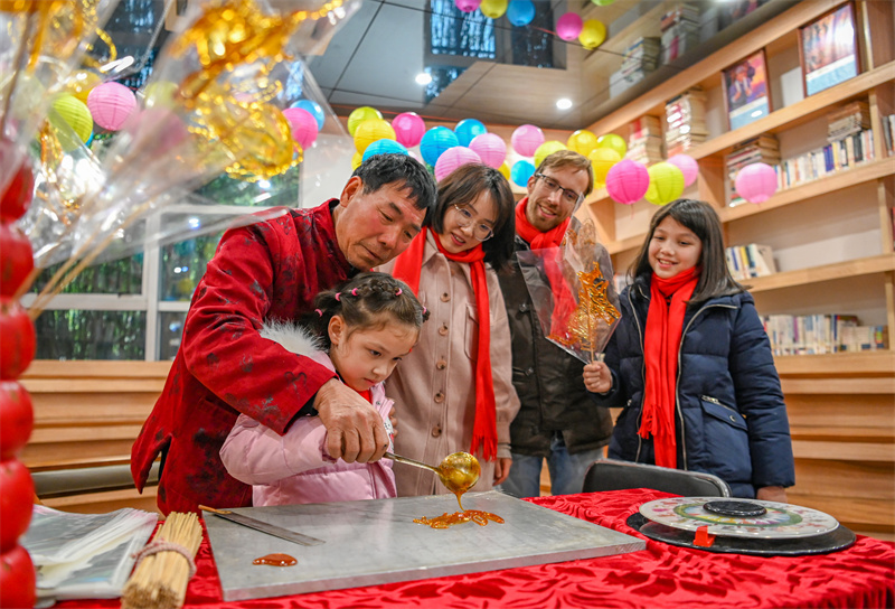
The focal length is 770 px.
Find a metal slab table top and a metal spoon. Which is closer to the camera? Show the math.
Metal slab table top: pixel (397, 544), depth ≈ 110.8 cm
Metal spoon: pixel (450, 470), depth ≈ 138.2 cm
Compare the depths: 110.8 < 138.2
Closer: metal slab table top
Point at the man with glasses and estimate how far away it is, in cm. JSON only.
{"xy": [539, 358], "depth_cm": 232.6}
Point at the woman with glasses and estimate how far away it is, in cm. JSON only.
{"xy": [458, 335], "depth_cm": 204.7}
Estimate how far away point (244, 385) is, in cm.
130.1
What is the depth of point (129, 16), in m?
1.144
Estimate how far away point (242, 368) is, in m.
1.303
